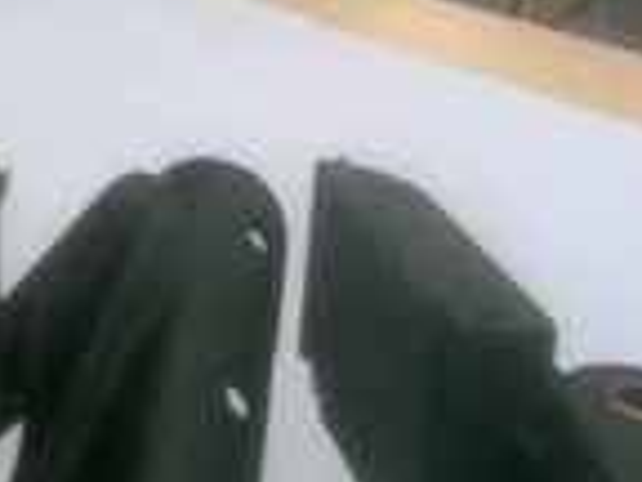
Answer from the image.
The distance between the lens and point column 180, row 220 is 8.4cm.
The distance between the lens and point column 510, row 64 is 48.9cm.
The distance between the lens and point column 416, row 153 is 39.6cm.
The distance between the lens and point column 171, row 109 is 41.4cm.
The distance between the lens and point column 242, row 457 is 6.8cm.
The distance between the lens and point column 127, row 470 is 6.7cm.
